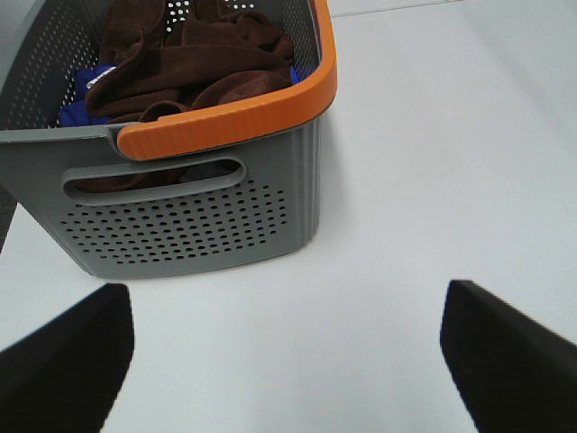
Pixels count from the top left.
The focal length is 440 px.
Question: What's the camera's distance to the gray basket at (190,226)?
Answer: 35.2 cm

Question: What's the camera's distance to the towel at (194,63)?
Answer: 42.6 cm

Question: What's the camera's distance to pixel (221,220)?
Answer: 35.3 cm

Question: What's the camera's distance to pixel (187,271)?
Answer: 40.6 cm

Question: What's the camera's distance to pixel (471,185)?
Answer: 46.4 cm

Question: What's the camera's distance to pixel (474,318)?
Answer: 10.4 cm

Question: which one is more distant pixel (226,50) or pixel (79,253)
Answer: pixel (226,50)

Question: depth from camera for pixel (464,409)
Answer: 32.8 cm

